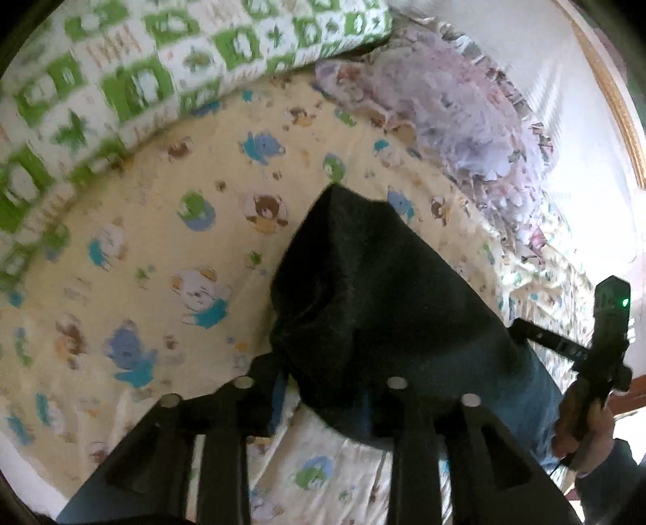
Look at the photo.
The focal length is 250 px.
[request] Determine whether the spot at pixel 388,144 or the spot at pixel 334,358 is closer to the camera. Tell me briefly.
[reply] the spot at pixel 334,358
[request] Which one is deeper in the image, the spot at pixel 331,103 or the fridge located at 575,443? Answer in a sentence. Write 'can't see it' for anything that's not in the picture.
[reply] can't see it
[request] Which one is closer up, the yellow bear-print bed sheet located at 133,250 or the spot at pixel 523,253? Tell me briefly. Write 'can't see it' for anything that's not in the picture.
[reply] The yellow bear-print bed sheet located at 133,250.
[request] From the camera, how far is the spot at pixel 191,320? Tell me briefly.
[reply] Around 4.7 inches.
